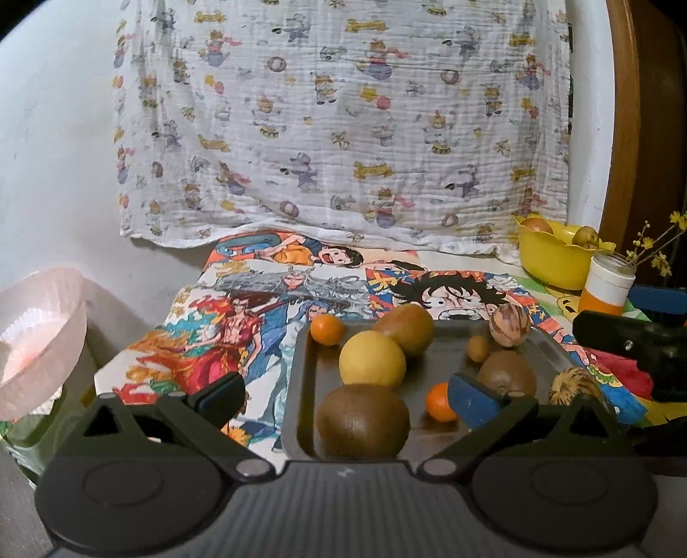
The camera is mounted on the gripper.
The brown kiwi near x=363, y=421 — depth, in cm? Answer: About 19.2 cm from the camera.
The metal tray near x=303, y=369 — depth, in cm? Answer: About 27.8 cm from the camera.
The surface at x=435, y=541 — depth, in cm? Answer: About 3.7 cm from the camera.
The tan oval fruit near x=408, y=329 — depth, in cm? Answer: About 29.7 cm from the camera.
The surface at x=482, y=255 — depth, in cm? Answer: About 62.7 cm from the camera.
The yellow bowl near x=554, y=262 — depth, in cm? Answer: About 46.2 cm from the camera.
